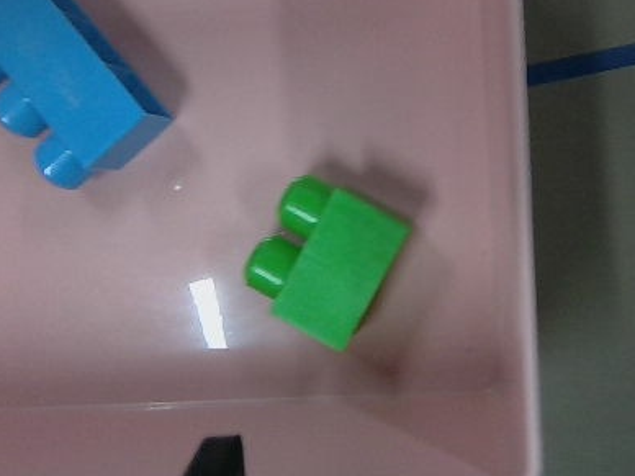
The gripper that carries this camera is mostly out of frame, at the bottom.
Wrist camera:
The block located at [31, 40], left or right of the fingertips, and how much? 0.186 m to the left
